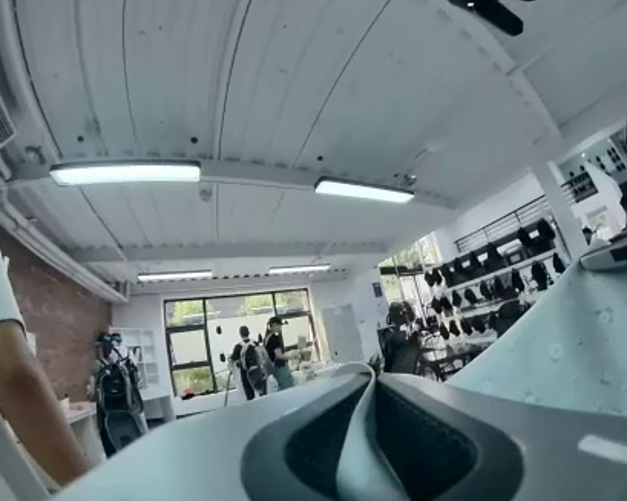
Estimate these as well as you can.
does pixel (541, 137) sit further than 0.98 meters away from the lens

yes

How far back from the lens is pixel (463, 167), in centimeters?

Estimated at 257.5 centimeters.

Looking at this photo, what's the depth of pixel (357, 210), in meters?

3.456 meters from the camera.

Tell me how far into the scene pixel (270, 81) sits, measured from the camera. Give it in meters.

Roughly 1.511 meters from the viewpoint.

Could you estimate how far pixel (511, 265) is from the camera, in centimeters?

It's roughly 206.1 centimeters from the lens.

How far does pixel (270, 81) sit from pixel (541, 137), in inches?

Best guess: 126.5 inches.

